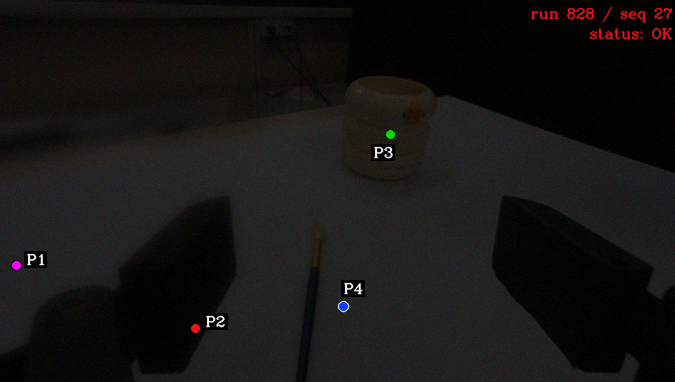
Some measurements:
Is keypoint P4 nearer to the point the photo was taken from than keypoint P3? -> yes
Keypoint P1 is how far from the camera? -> 259 mm
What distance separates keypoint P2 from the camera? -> 75 mm
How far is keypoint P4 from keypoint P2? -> 186 mm
